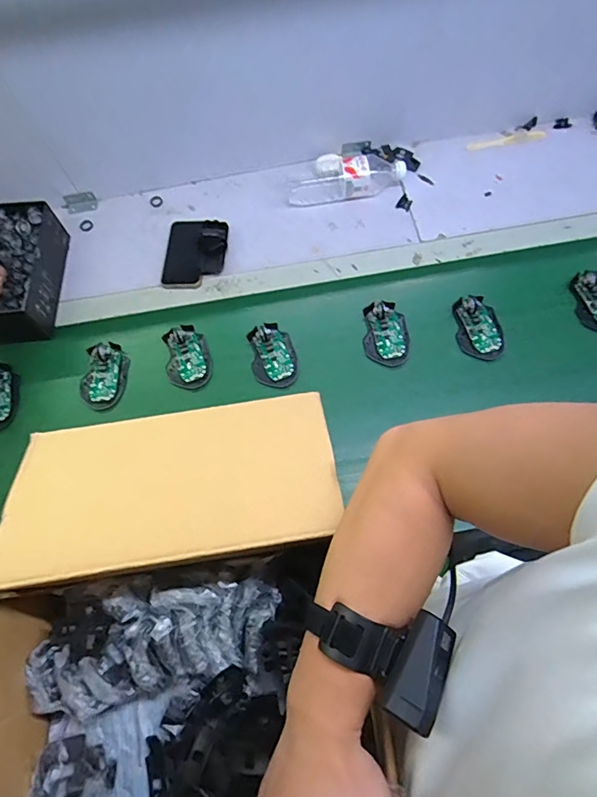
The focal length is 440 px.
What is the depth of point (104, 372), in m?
0.731
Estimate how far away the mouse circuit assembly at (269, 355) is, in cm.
73.3
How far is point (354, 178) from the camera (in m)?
0.815
